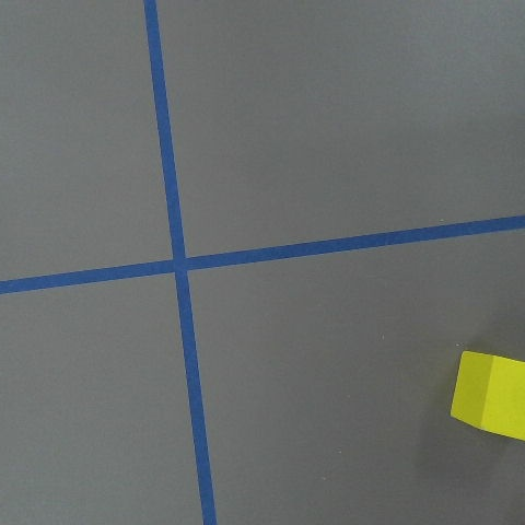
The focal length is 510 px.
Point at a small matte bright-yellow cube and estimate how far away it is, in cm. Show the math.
Pixel: (511, 398)
Edge pixels: (502, 434), (518, 361)
Apparent size = √((518 − 502)² + (434 − 361)²) = 75 px
Real size ≈ 4.8 cm
Depth = focal length × real size ÷ apparent size = 510 × 4.8 ÷ 75 = 32.6 cm
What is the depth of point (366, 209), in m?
0.393
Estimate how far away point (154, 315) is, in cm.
39.3
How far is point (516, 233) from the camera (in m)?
0.387
